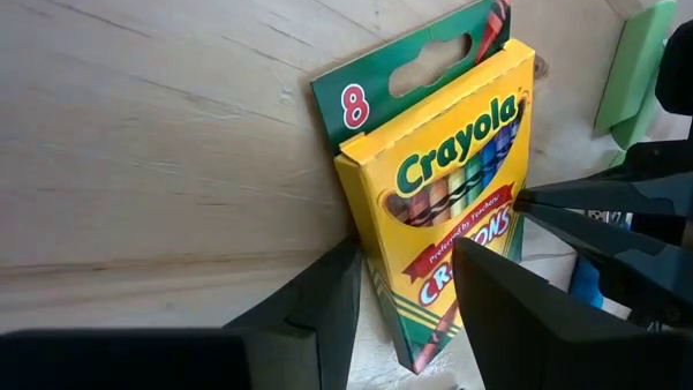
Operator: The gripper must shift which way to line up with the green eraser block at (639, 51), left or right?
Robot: Right.
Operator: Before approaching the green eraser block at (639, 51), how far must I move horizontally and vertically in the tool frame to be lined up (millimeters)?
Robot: 106 millimeters right and 56 millimeters up.
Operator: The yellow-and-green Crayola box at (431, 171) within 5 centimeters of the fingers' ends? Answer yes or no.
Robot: Yes.
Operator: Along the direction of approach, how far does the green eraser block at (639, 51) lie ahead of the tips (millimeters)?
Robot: 76 millimeters.
